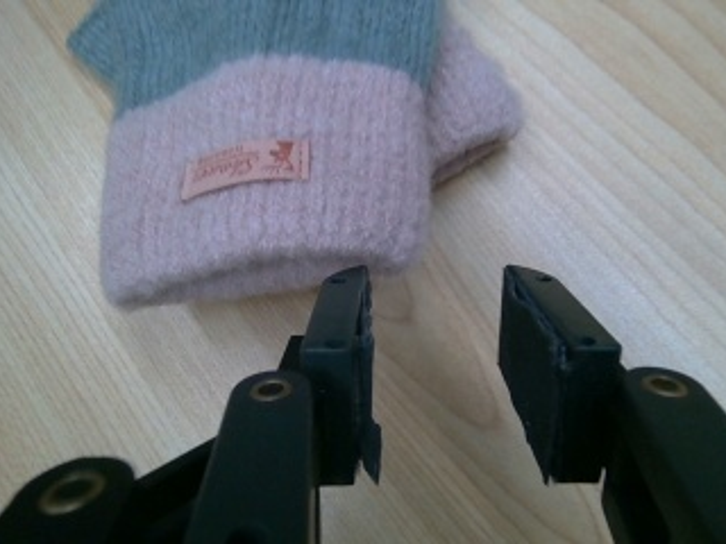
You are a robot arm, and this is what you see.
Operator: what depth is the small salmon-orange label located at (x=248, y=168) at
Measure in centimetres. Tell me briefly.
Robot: About 11.6 centimetres.
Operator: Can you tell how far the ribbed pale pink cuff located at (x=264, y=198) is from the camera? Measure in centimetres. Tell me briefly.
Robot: 11.4 centimetres, roughly.
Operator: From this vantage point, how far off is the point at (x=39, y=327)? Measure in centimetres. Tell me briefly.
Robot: About 14.4 centimetres.
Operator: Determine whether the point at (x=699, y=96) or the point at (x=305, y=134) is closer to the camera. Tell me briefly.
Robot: The point at (x=305, y=134), I think.
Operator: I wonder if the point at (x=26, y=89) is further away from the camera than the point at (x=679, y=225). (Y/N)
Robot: Y.
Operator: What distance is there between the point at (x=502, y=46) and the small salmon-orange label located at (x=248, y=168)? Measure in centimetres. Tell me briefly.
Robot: About 9.3 centimetres.
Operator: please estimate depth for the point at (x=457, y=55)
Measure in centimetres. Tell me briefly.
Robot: About 13.5 centimetres.
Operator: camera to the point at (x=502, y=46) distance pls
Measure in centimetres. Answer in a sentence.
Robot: It's about 15.3 centimetres away.
